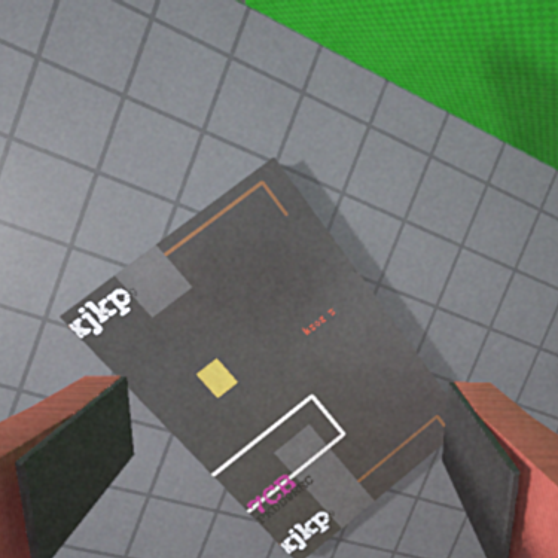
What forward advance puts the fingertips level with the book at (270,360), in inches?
4.1 in
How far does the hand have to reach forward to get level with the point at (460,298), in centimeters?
13.9 cm
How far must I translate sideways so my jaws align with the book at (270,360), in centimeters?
left by 2.1 cm
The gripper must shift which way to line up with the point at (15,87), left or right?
left
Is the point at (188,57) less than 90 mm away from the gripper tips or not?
nope
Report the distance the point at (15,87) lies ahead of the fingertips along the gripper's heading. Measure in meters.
0.102 m
